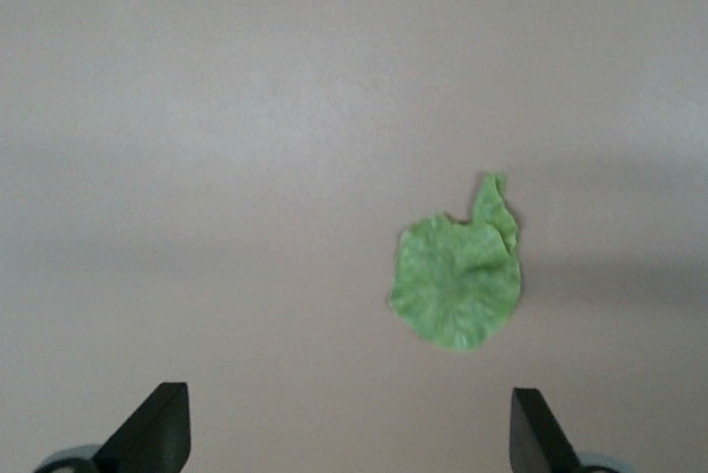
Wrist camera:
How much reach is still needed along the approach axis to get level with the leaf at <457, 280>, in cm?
Approximately 28.8 centimeters.
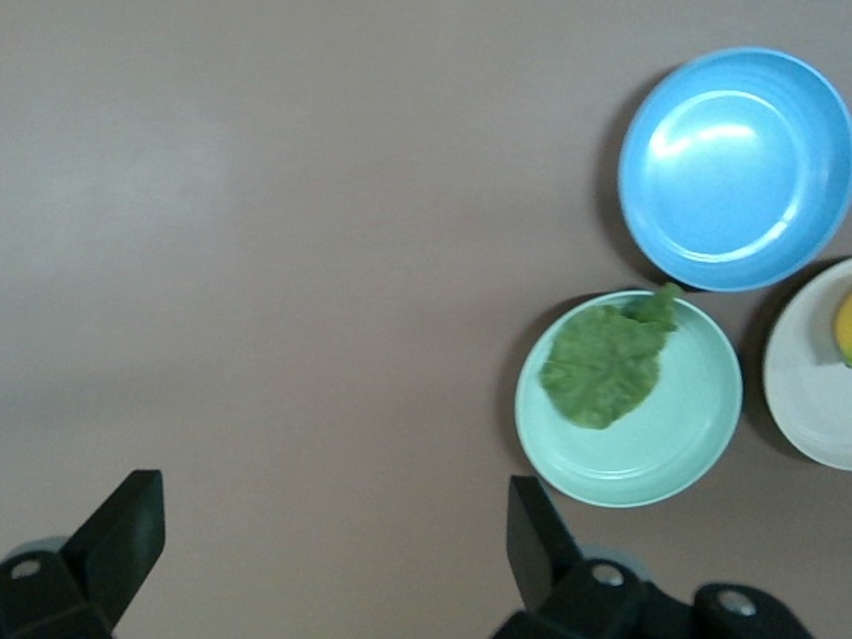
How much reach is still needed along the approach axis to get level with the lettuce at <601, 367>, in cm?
Approximately 35.1 centimeters.
